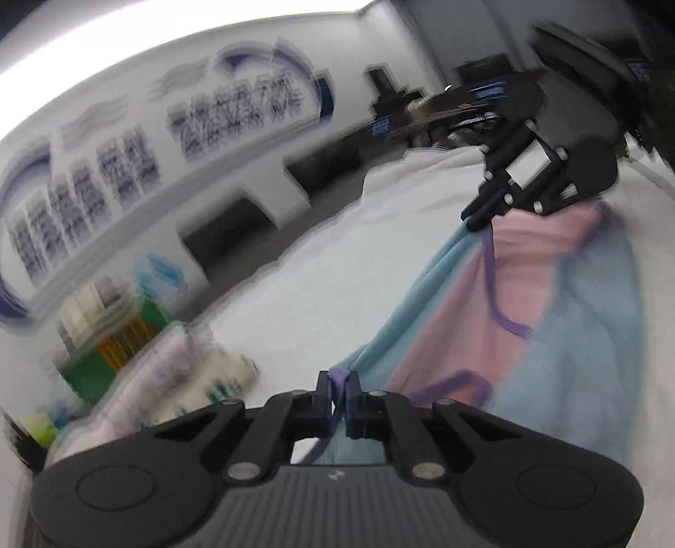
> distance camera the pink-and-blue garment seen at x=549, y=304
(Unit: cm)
19
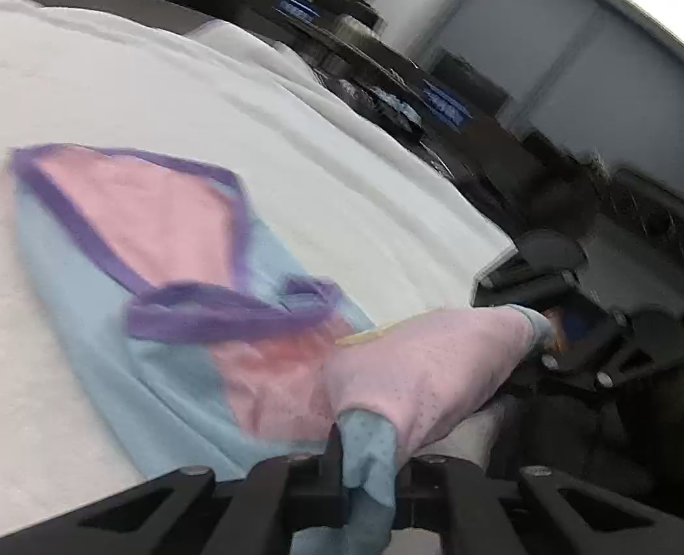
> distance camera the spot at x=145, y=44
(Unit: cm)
53
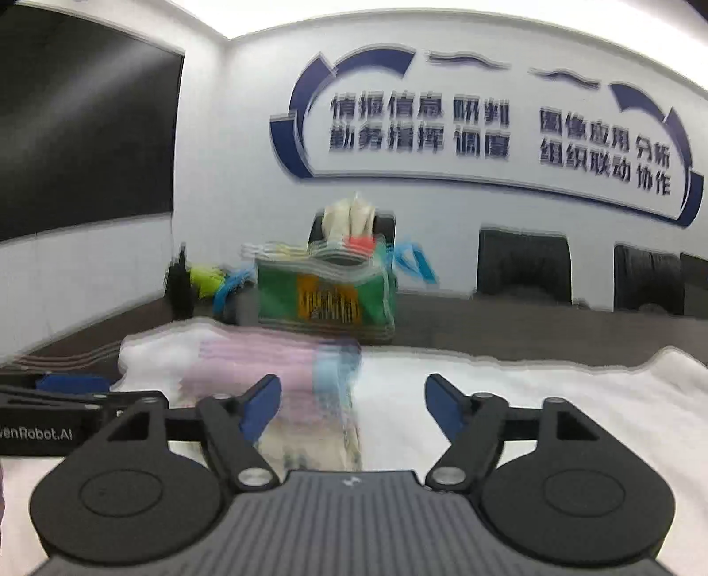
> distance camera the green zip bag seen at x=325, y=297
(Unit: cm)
61
